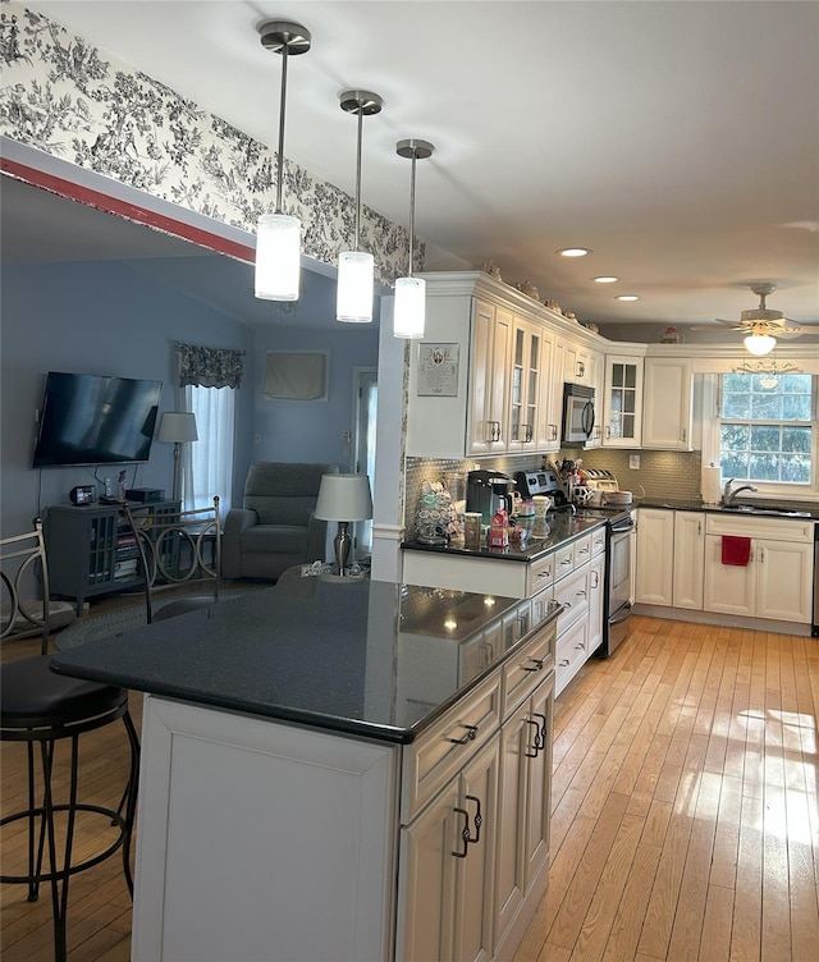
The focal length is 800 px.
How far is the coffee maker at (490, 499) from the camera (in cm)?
468.4
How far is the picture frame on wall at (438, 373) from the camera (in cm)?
400.8
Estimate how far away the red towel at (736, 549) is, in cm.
621.3
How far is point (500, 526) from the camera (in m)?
4.10
